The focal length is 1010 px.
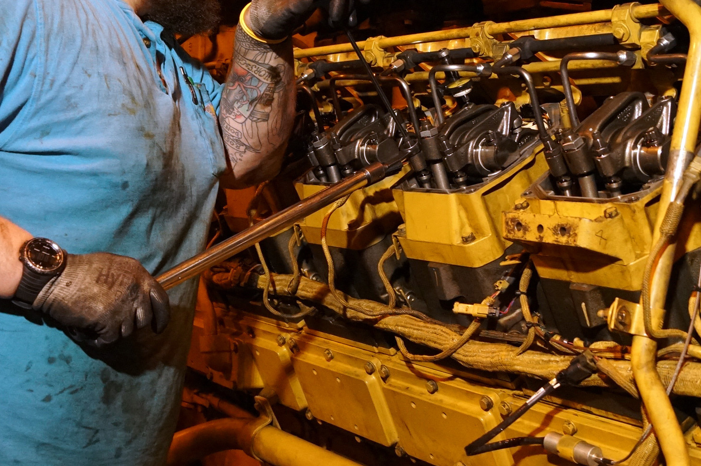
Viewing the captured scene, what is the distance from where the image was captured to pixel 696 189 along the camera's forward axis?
1.64 m

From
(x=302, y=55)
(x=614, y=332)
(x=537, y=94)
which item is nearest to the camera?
(x=614, y=332)

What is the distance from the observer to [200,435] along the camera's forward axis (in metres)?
2.98

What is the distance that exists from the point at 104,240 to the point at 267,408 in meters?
1.48

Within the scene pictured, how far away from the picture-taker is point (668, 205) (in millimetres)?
1586

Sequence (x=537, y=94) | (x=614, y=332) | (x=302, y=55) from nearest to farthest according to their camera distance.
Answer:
(x=614, y=332) → (x=537, y=94) → (x=302, y=55)

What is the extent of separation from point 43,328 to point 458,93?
1.20m

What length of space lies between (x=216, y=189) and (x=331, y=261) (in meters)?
0.66

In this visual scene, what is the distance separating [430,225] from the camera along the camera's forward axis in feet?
6.66

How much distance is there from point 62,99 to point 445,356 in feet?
3.23

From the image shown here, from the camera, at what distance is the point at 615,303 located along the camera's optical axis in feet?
5.84

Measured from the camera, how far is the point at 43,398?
1464mm

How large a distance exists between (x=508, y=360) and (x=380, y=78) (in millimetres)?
773

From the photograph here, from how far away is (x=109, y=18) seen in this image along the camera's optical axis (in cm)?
155

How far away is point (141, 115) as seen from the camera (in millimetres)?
1507

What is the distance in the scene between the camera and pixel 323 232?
2.41m

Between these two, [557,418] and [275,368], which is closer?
[557,418]

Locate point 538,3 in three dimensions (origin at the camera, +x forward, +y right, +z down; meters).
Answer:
(2.72, 0.50, -0.61)

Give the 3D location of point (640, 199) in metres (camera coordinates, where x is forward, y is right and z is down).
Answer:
(1.68, 0.47, -0.06)

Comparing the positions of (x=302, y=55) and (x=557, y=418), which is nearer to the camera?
(x=557, y=418)

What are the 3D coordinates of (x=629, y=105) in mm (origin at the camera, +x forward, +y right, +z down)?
(1915, 513, -238)

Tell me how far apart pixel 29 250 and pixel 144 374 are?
1.14 ft

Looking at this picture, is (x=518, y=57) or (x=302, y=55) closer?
(x=518, y=57)
